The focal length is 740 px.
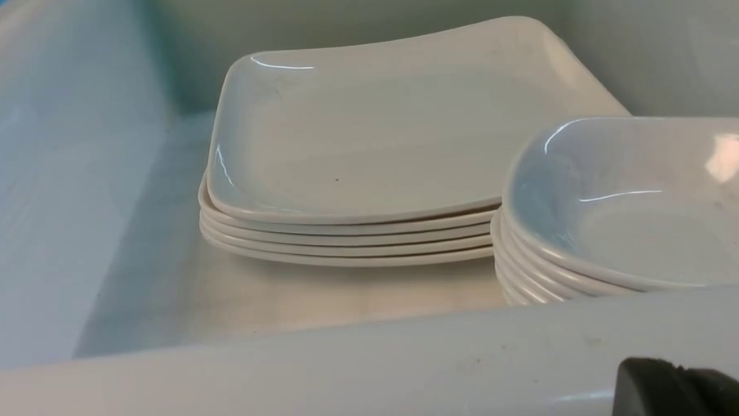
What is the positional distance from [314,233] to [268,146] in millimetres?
111

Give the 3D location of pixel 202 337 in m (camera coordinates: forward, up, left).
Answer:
(0.361, -0.063, 0.081)

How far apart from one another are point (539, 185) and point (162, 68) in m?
0.36

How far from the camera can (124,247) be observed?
0.44 m

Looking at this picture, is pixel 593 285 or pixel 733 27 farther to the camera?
pixel 733 27

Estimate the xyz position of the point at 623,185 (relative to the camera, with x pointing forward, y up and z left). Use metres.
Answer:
(0.310, 0.009, -0.108)

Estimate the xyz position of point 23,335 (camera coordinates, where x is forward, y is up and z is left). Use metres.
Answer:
(0.330, -0.056, 0.151)

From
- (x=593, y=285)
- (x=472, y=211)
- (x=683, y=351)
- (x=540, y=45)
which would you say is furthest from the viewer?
(x=540, y=45)

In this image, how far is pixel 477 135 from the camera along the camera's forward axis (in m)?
0.44

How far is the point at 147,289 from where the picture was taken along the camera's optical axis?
1.311ft

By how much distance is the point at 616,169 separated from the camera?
0.31 metres

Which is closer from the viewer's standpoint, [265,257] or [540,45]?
[265,257]

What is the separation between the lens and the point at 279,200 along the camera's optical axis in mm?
399

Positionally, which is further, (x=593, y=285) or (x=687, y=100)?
(x=687, y=100)

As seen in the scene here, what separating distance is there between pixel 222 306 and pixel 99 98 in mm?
157

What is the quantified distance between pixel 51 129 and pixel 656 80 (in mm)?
340

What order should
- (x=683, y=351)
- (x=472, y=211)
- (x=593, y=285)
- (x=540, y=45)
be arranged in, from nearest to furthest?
(x=683, y=351), (x=593, y=285), (x=472, y=211), (x=540, y=45)

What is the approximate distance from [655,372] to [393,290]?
0.27 m

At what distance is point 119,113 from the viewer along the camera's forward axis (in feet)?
1.55

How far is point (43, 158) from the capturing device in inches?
14.63

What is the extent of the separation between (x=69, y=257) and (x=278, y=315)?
0.367ft

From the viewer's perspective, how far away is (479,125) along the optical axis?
445 mm

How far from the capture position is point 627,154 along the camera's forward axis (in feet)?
1.03
